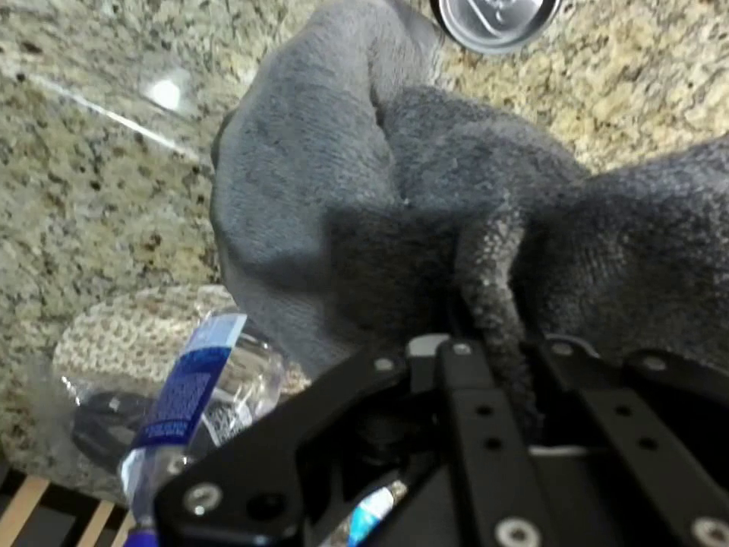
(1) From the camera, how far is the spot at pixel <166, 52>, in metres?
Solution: 0.414 m
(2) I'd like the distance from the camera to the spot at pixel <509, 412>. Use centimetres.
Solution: 9.7 cm
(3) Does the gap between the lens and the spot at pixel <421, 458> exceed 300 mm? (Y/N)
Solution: N
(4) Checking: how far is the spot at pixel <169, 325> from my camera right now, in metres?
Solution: 0.423 m
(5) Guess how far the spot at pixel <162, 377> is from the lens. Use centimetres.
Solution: 44.3 cm
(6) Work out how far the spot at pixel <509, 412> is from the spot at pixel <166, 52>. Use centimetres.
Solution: 40.5 cm
